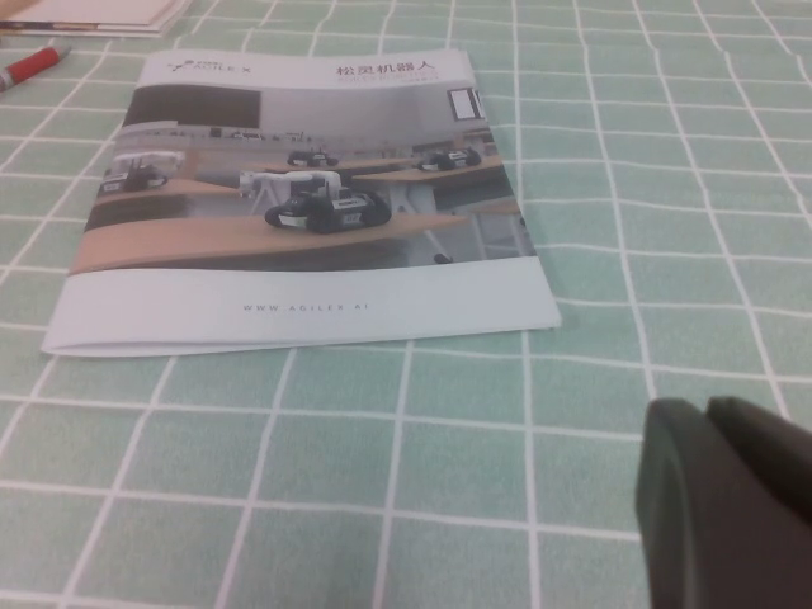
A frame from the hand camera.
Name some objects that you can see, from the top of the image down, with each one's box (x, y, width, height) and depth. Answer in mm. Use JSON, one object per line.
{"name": "red pen", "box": [0, 47, 70, 46], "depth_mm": 523}
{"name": "white paper booklet", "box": [43, 51, 518, 306], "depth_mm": 392}

